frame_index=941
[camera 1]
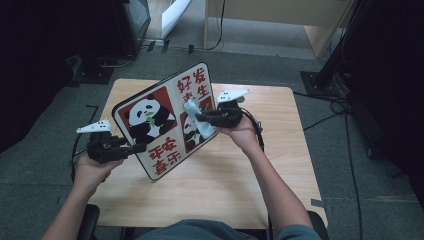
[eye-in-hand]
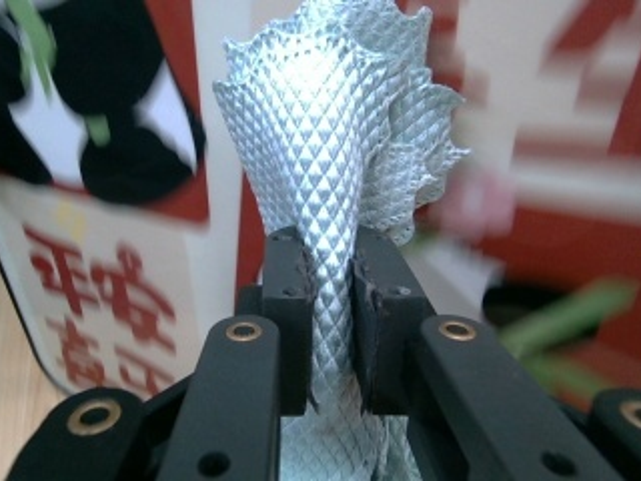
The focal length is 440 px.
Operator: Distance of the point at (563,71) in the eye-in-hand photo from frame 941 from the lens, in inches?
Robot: 3.8
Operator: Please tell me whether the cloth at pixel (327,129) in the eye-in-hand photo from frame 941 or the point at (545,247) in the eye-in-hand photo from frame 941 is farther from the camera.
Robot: point at (545,247) in the eye-in-hand photo from frame 941
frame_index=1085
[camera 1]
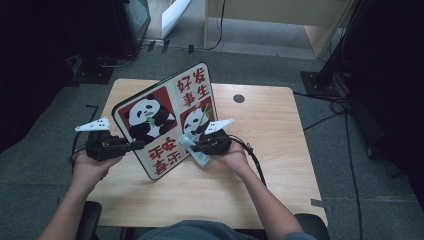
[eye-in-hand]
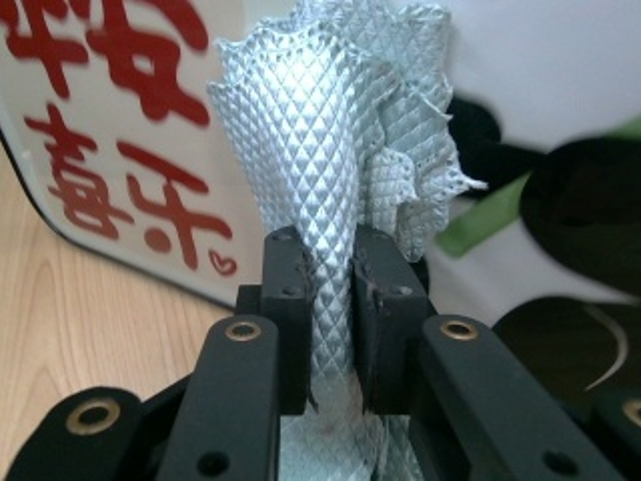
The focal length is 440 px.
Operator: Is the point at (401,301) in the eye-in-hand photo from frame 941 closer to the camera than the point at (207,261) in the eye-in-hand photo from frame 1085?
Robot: Yep
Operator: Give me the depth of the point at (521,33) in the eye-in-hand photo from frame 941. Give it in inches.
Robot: 3.8
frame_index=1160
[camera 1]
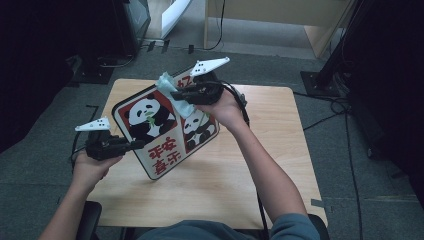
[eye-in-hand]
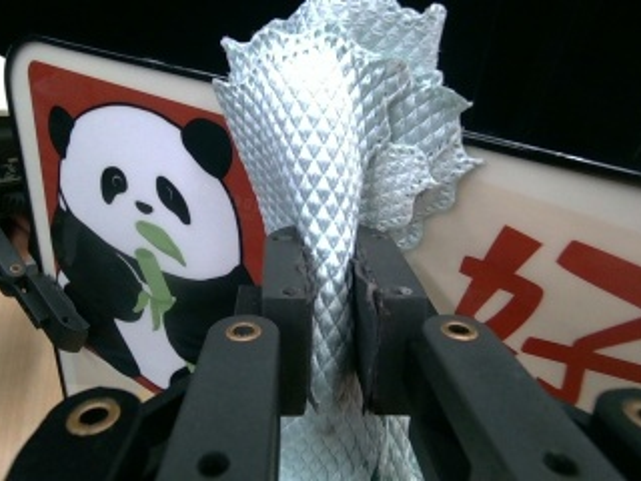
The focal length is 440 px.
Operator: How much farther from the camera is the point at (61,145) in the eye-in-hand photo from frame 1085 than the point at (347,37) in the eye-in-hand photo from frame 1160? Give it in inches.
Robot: 3.0
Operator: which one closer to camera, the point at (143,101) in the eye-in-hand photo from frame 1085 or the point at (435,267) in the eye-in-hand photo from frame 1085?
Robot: point at (435,267) in the eye-in-hand photo from frame 1085
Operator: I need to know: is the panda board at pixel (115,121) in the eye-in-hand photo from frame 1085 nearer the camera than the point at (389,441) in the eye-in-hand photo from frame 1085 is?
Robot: Nope
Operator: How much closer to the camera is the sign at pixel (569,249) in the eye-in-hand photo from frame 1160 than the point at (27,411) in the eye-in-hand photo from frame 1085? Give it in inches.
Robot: 2.4
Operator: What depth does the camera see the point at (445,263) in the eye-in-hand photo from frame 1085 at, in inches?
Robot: 4.0
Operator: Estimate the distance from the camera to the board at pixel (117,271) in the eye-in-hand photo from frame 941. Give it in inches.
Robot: 7.5
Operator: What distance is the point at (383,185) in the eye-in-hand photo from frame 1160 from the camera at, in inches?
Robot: 3.7
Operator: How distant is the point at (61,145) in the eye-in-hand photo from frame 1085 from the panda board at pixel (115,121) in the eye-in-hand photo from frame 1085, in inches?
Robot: 1.6
